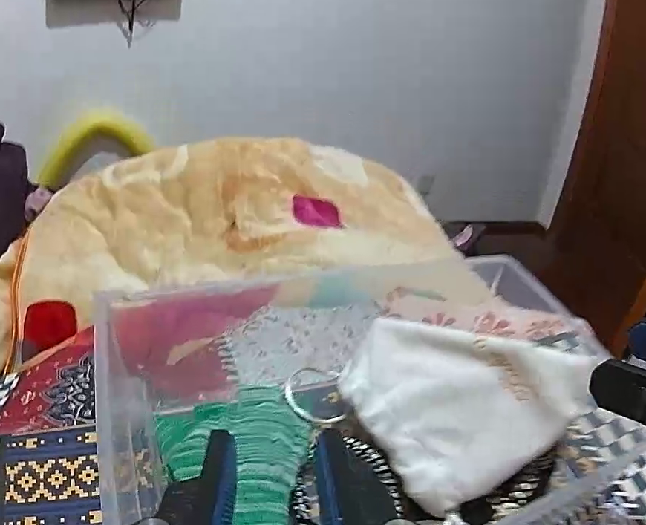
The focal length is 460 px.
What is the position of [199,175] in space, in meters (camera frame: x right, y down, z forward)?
(-0.199, -0.146, 0.723)

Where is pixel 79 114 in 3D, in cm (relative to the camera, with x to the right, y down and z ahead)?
(-75.1, -49.6, 124.8)

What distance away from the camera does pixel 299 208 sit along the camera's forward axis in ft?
2.43

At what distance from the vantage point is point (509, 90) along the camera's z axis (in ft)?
6.08

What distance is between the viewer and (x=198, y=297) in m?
0.22

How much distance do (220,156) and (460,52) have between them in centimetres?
135.8

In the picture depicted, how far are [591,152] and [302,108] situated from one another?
4.881 feet

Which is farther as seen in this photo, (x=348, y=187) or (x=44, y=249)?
(x=348, y=187)

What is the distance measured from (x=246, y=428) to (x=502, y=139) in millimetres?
2100

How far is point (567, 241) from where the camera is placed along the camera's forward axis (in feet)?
7.19

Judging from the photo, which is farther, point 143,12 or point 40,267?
point 143,12

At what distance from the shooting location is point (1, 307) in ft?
1.53

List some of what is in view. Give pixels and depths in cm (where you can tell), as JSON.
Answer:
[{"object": "white cloth pouch", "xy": [464, 413], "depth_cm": 18.8}, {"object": "green knitted pouch", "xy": [259, 481], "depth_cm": 17.6}, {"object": "clear plastic box", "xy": [128, 413]}]

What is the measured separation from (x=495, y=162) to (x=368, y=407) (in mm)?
2077

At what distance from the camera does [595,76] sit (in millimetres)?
1880

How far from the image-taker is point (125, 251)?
623 millimetres

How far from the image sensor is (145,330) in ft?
0.71

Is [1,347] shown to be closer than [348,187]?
Yes
